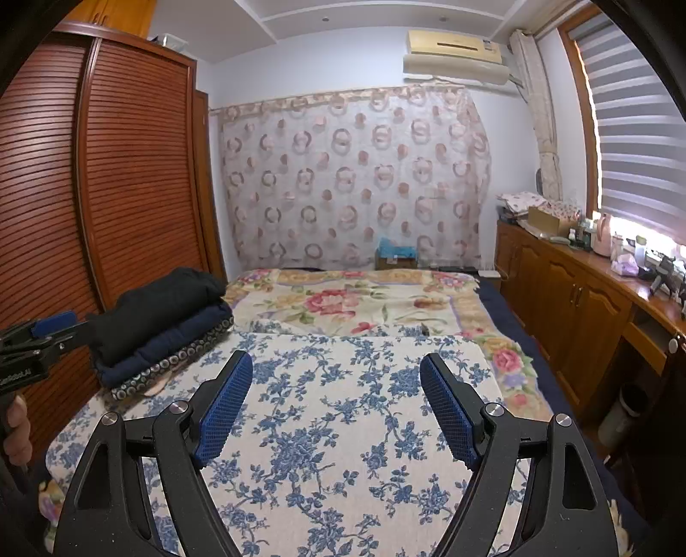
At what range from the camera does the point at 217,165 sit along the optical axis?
2107 mm

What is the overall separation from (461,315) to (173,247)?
1.392m

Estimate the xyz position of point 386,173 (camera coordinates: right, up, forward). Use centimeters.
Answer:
(41.0, 89.4, 197.7)

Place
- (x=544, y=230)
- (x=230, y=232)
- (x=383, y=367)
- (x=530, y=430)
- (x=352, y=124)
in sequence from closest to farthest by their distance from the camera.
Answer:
(x=530, y=430)
(x=383, y=367)
(x=544, y=230)
(x=352, y=124)
(x=230, y=232)

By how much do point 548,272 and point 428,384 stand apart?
168.3 centimetres

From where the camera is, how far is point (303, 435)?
0.291 m

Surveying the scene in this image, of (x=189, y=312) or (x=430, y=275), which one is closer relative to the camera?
(x=189, y=312)

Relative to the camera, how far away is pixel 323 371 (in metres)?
0.405

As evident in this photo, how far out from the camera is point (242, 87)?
71.76 inches

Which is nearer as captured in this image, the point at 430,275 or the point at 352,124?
the point at 430,275

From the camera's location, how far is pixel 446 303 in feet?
3.796

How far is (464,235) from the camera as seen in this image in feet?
6.586

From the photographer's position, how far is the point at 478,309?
3.555ft

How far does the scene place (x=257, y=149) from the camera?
6.624ft

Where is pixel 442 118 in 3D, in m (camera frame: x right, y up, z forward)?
(0.860, 1.341, 1.698)

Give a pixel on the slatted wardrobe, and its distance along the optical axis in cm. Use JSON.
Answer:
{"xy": [129, 172], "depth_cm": 78.1}

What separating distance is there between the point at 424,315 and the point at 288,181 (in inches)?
64.30

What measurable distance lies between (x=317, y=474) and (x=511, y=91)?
2.748 metres

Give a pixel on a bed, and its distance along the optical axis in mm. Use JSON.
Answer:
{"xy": [343, 429], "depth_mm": 299}
